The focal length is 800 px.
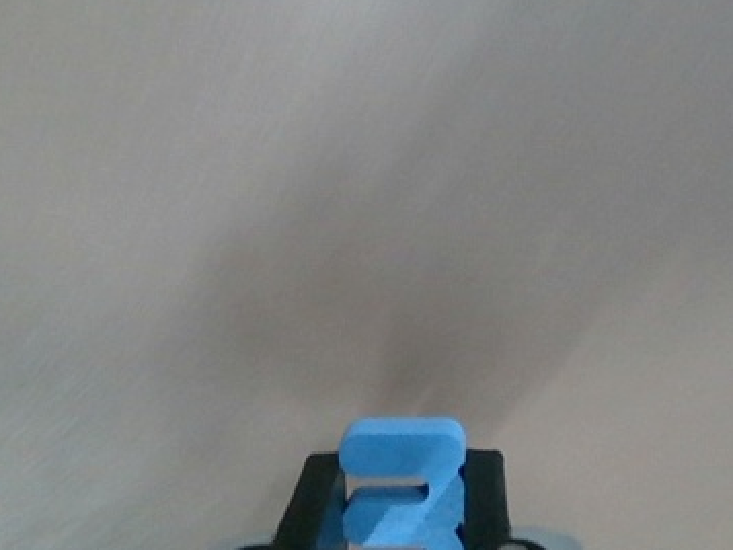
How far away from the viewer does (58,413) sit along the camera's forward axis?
0.191 m

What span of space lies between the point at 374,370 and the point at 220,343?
0.036 m

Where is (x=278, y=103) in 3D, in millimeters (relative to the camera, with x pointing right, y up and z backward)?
(-20, 39, -181)

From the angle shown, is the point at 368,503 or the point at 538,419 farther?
the point at 538,419

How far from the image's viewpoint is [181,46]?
178 millimetres

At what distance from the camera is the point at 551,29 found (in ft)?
0.597

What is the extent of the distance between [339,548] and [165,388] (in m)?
0.061

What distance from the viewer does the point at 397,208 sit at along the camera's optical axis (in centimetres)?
18.7

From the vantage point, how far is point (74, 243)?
18.4 centimetres

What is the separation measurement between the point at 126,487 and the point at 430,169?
0.102 meters

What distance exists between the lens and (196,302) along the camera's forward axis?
18.8cm

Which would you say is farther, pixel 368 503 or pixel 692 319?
pixel 692 319

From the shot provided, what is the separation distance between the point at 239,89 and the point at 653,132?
100mm

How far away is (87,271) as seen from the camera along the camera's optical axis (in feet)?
0.608

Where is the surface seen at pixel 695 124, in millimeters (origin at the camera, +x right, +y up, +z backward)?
(82, 37, -188)

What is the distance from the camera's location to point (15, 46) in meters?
0.176

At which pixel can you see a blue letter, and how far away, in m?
(401, 516), 0.156 m
